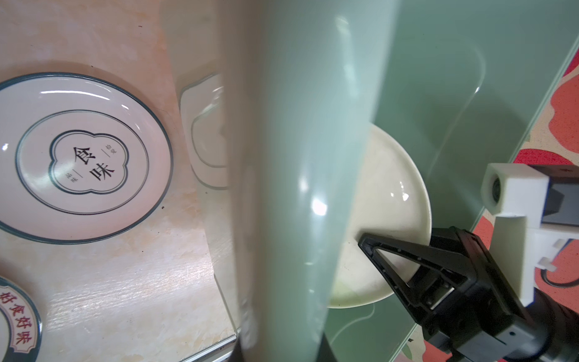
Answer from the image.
Depth reading at the surface at (455, 131)?
a) 45 centimetres
b) 21 centimetres
b
Depth reading at the surface at (68, 337)?
a) 13 centimetres
b) 25 centimetres
c) 46 centimetres
b
Depth reading at the surface at (385, 158)?
a) 10 centimetres
b) 19 centimetres
b
Depth reading at the surface at (176, 154)?
a) 66 centimetres
b) 140 centimetres
c) 15 centimetres
d) 31 centimetres
d
Depth reading at the surface at (57, 349)?
a) 24 centimetres
b) 73 centimetres
c) 42 centimetres
d) 127 centimetres
a
